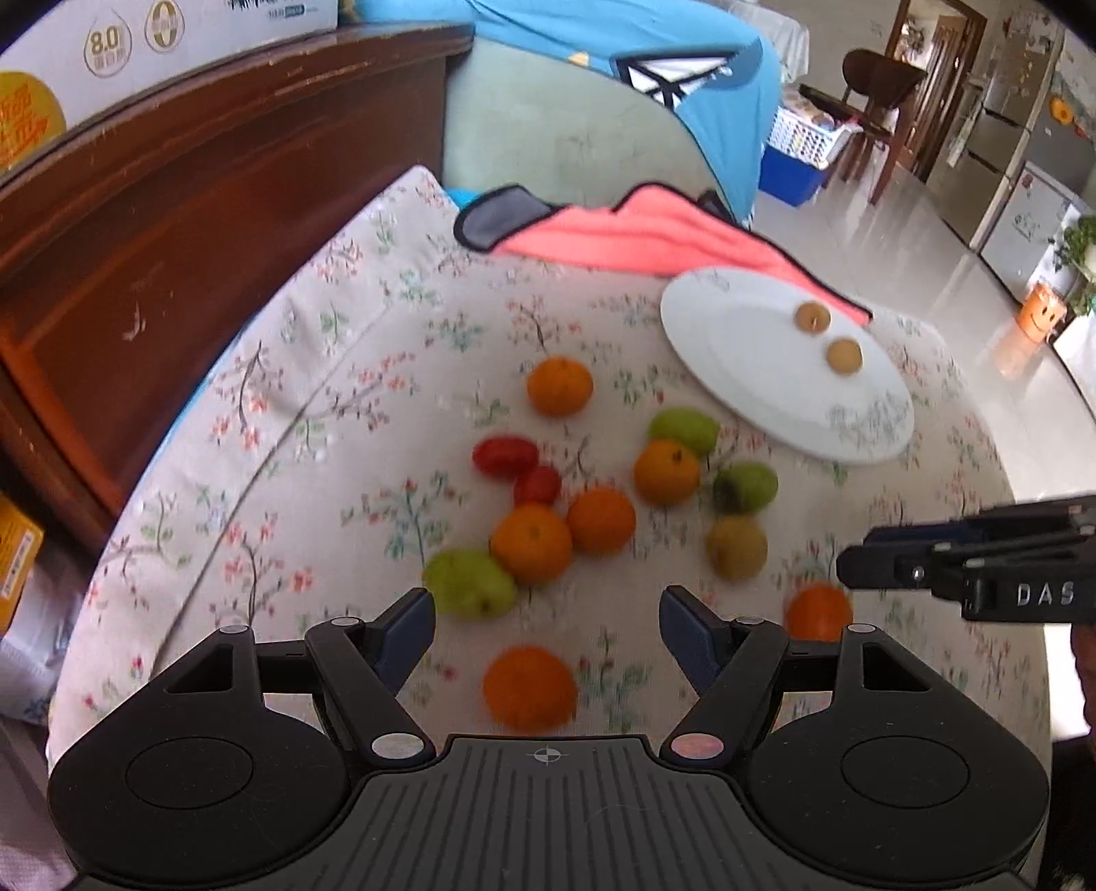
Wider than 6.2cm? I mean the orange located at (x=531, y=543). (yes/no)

no

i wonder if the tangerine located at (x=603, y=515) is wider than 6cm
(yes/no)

no

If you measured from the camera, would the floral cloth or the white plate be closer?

the floral cloth

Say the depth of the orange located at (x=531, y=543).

about 19.9cm

